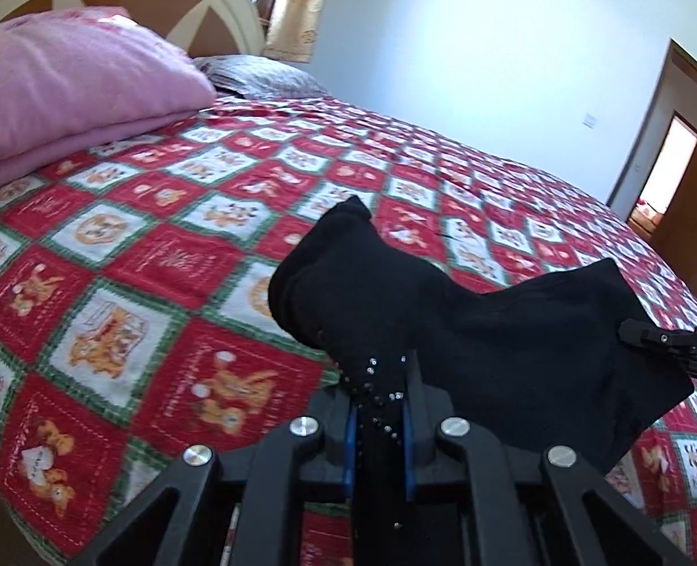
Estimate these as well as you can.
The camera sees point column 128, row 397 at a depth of 17 centimetres.
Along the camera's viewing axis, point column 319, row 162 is 56 centimetres out.
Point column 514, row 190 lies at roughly 87 centimetres from the camera.
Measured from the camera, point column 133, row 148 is 43 centimetres away.
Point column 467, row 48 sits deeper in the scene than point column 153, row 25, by 109 centimetres.
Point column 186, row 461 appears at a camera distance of 7 centimetres.
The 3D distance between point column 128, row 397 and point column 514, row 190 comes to 97 centimetres.
